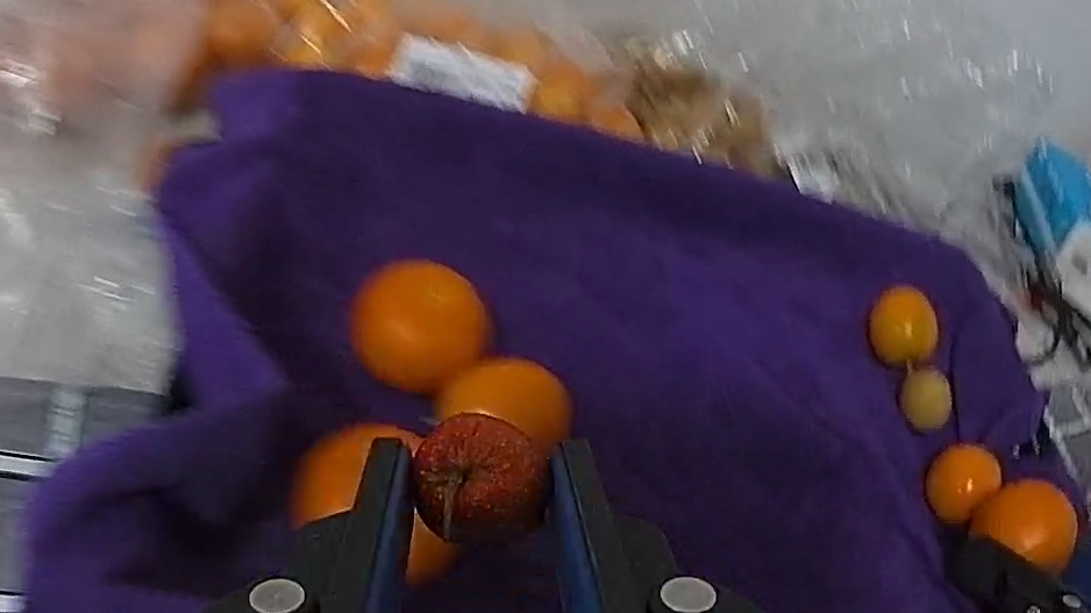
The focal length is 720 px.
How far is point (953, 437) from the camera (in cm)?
25.1
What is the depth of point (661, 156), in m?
0.280
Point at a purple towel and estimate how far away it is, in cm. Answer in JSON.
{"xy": [665, 275], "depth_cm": 27.6}
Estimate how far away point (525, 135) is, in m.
0.271
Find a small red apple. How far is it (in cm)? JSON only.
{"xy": [482, 478], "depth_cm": 10.7}
